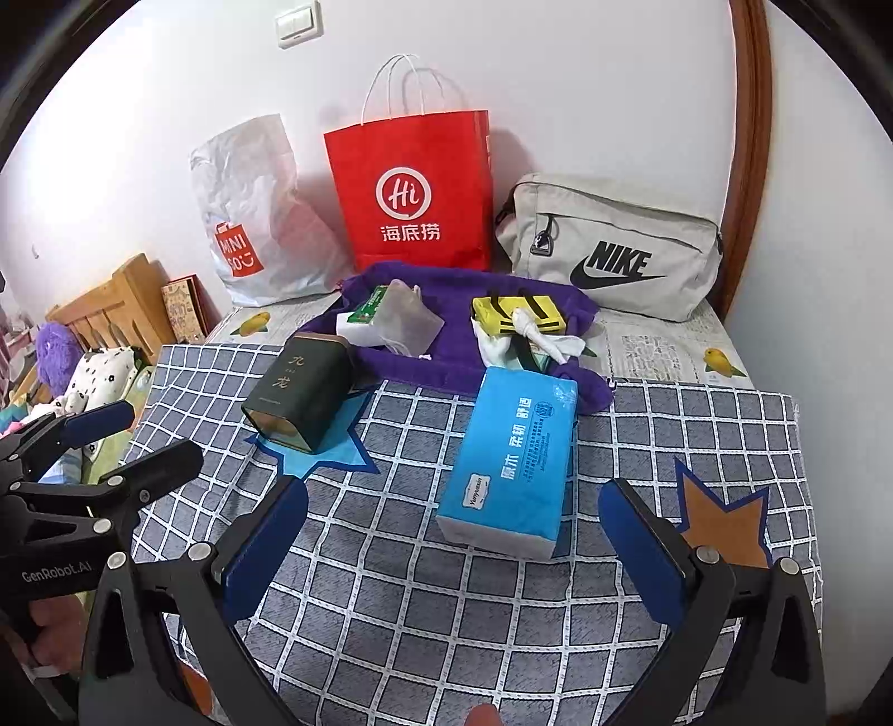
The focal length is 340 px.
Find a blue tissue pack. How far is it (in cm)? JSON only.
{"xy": [514, 464], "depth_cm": 24.7}
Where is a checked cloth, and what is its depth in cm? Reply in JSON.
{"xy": [447, 587], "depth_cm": 23.5}
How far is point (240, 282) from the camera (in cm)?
50.8
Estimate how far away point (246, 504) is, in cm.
29.1
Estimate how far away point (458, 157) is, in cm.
39.9
